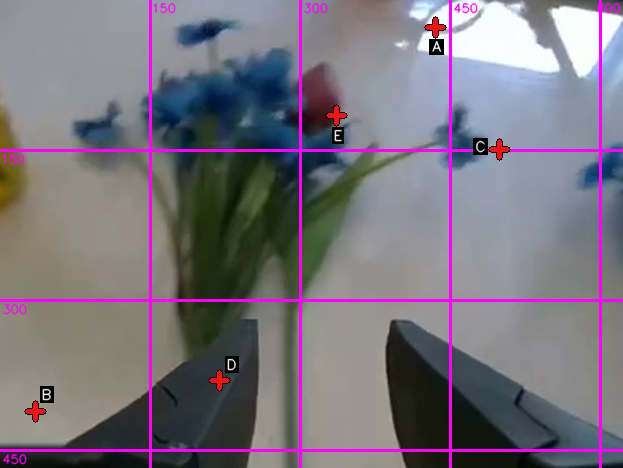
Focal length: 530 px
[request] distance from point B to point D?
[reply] 0.169 metres.
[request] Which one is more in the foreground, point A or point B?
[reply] Point B.
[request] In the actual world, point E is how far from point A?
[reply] 0.193 metres.
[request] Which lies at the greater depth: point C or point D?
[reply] Point C.
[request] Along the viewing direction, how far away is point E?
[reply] 0.308 metres.
